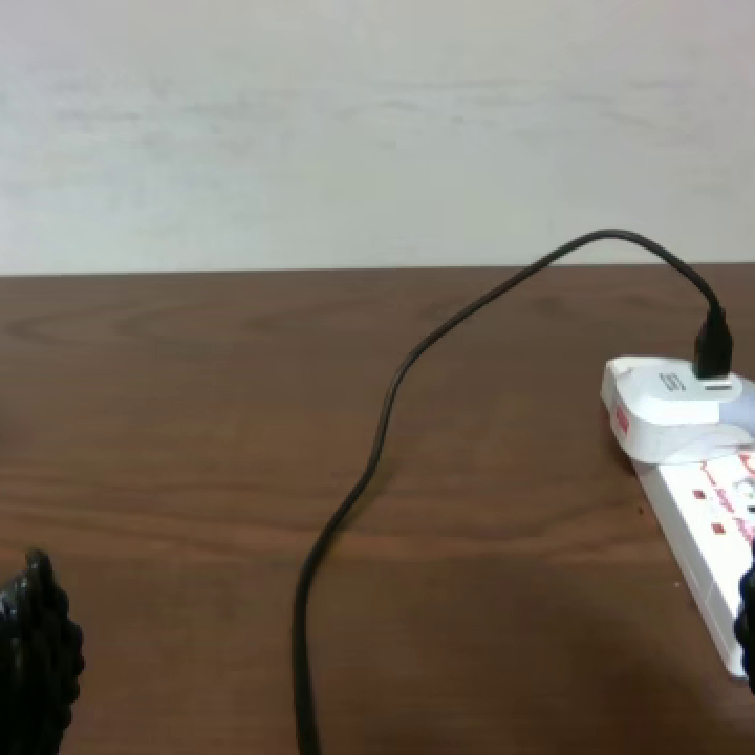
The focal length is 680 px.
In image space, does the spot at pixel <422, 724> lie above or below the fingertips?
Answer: below
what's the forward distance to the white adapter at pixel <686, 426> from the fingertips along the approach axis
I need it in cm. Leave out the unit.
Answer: 21.3
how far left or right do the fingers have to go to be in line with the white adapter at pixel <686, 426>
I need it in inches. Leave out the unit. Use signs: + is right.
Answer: 5.5
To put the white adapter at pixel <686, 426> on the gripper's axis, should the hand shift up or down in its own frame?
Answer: down
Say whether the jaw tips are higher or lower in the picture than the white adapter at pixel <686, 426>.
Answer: lower
